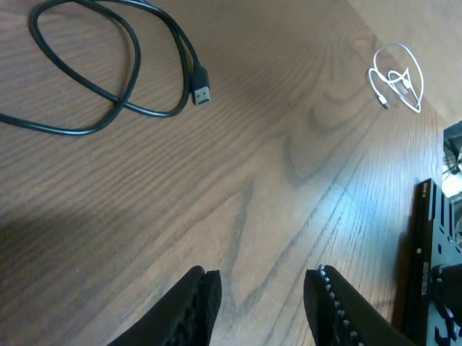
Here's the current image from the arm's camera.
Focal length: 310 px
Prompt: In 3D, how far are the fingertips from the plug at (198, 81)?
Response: The fingertips are 0.213 m from the plug at (198, 81).

